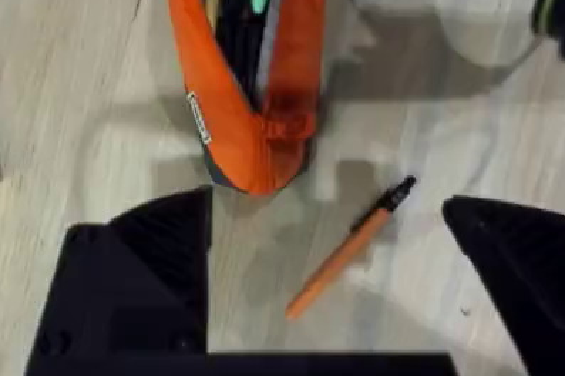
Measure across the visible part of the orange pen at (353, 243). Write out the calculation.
Physical span ≈ 14.8 cm
Edge pixels: (288, 318), (412, 177)
Span in the image = sqrt((412 - 288)^2 + (318 - 177)^2) = 188 px
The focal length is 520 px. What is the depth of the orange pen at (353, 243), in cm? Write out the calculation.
Distance from the camera = focal length * physical span / span in the image = 520 * 14.8 / 188 = 40.9 cm
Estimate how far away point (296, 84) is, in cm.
34.3
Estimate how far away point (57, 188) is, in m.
0.42
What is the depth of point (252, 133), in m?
0.32
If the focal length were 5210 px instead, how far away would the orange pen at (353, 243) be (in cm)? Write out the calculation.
Distance from the camera = focal length * physical span / span in the image = 5210 * 14.8 / 188 = 410.1 cm
